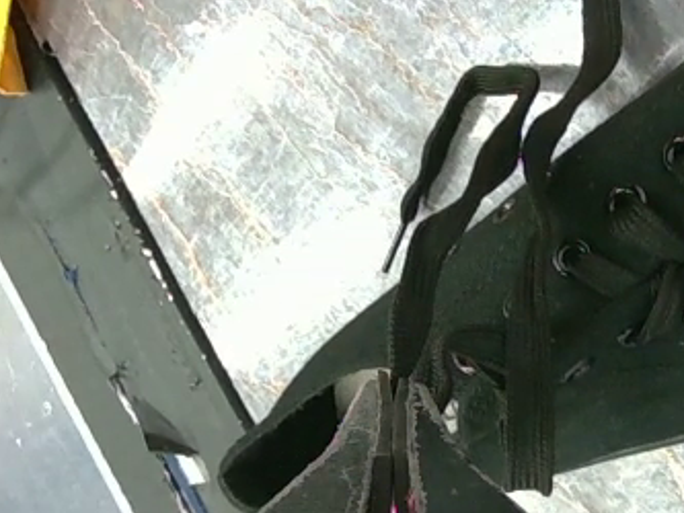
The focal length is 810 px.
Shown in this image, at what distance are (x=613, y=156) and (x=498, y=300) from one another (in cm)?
4.2

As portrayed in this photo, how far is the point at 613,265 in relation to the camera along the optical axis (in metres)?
0.172

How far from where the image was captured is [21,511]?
1.688ft

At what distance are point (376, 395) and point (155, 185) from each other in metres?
0.246

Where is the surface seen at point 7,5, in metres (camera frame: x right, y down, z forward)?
(-0.142, -0.107, 0.357)

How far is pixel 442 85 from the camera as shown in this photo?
25.1cm

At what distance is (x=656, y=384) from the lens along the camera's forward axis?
0.612 ft

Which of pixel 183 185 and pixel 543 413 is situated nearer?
pixel 543 413

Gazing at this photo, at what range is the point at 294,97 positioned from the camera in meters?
0.293

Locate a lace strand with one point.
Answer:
[422, 339]

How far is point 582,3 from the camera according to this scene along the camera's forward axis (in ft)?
0.709

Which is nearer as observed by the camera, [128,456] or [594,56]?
[594,56]

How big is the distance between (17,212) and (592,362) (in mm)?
341

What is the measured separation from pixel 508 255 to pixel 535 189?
0.65 inches

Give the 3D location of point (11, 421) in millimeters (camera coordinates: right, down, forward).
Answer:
(-198, 100, 496)

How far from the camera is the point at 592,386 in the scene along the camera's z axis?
0.192m

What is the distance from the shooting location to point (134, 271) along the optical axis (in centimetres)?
38.1

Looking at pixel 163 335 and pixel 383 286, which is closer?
pixel 383 286
